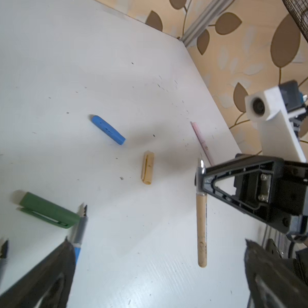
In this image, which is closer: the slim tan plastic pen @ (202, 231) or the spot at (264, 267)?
the spot at (264, 267)
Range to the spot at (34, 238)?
174 mm
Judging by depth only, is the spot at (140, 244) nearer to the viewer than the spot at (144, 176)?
yes
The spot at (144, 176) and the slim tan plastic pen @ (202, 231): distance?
132 mm
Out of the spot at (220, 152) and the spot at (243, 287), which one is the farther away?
the spot at (220, 152)
